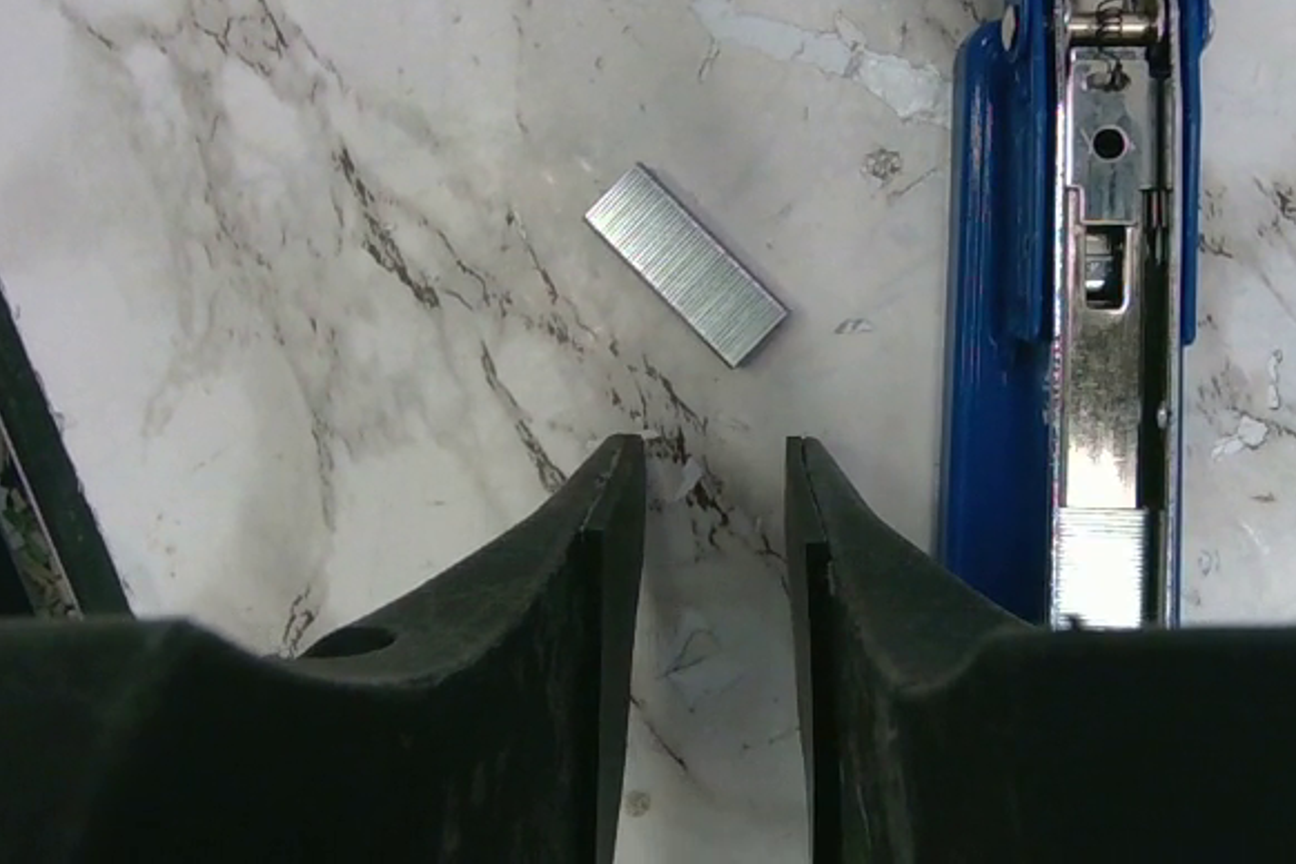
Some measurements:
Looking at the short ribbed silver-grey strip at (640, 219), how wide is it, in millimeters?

12 mm

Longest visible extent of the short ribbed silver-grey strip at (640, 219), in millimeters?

34 mm

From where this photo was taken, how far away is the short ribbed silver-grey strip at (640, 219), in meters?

0.154 m

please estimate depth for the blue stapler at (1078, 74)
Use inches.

4.9 in

